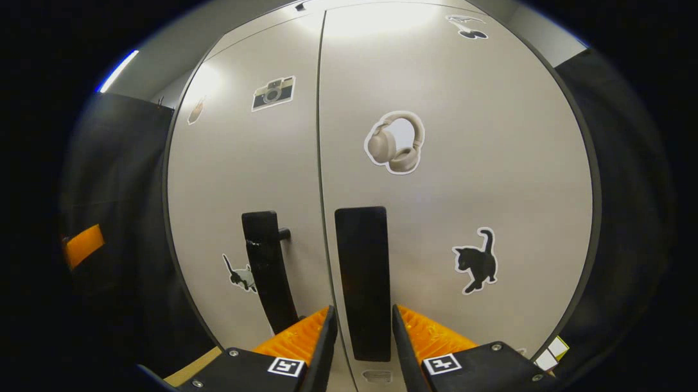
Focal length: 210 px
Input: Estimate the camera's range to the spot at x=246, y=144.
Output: 0.172 meters
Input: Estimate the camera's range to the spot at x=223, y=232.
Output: 0.176 meters
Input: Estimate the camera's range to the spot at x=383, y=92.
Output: 0.143 meters
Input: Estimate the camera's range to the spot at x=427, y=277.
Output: 0.136 meters
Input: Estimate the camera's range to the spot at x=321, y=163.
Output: 0.157 meters
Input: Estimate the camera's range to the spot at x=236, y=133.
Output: 0.174 meters
